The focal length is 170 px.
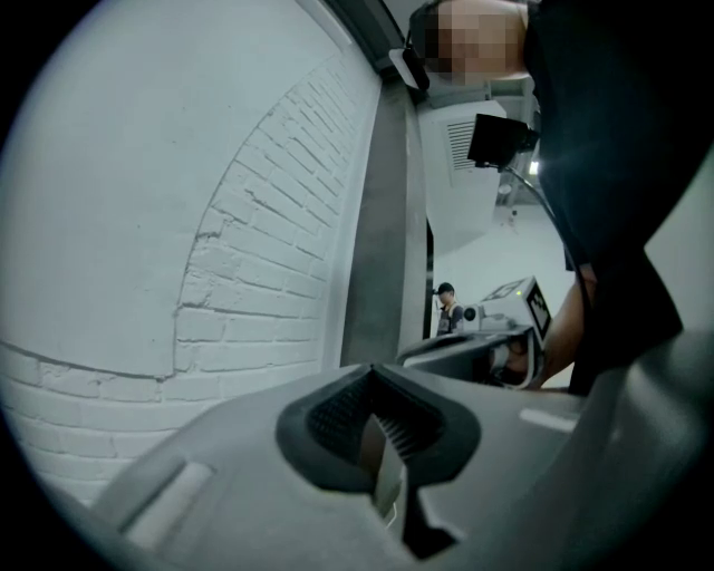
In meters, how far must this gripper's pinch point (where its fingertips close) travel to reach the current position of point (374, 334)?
0.424

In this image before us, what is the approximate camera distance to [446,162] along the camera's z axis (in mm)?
1695

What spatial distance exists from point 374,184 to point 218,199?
23.53 inches

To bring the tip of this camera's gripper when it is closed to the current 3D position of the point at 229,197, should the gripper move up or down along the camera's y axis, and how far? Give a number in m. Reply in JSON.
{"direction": "up", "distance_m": 0.239}

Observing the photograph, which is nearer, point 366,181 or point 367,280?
point 367,280

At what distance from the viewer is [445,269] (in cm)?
377.4

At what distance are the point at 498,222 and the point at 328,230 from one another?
469.8 centimetres

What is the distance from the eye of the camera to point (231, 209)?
0.962 feet

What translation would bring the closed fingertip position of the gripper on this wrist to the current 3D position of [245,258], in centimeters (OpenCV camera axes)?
(-26.6, -11.0, 22.1)

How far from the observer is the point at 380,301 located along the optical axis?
53.4 centimetres

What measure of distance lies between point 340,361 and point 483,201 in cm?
310.6

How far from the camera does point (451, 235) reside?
11.289ft

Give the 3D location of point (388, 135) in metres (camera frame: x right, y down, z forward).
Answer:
(0.145, -0.792, 0.721)

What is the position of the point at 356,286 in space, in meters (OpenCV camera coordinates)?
(-0.018, 0.009, 0.593)

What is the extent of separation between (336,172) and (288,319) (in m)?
0.575

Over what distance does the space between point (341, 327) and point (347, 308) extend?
0.070m

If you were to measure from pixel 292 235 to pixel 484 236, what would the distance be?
4.520 metres

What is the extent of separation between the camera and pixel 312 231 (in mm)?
506

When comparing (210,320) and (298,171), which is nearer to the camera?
(210,320)

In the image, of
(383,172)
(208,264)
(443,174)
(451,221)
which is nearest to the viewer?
(208,264)

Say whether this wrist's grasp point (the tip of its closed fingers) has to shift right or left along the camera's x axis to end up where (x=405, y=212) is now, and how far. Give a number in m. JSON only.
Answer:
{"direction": "right", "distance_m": 0.148}

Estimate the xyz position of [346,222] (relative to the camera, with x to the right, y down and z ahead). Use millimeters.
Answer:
(-60, -241, 637)

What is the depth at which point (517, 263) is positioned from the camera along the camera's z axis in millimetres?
3018

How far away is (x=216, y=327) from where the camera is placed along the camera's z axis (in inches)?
10.69

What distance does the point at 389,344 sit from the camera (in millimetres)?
487

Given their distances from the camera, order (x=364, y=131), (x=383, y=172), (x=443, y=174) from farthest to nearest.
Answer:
(x=443, y=174) > (x=364, y=131) > (x=383, y=172)

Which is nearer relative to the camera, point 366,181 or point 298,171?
point 298,171
